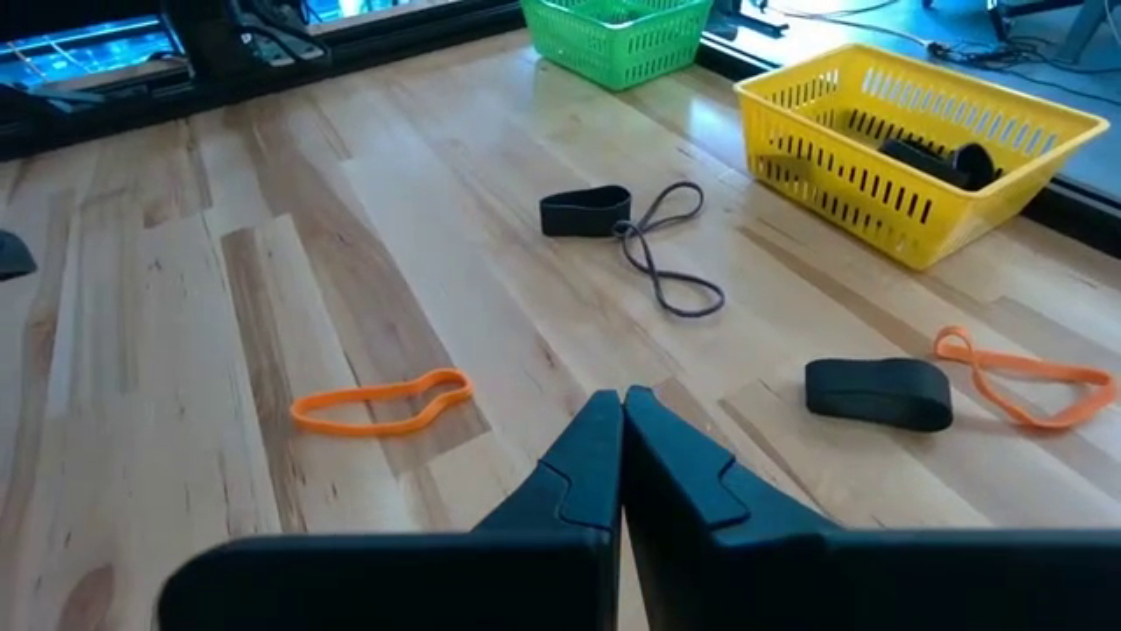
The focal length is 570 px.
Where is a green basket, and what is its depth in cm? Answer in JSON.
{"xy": [620, 41], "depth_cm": 43.6}
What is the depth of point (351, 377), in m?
0.27
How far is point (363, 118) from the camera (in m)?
0.47
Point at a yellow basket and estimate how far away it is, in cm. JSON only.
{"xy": [859, 97], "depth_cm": 38.0}
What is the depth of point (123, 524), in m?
0.22
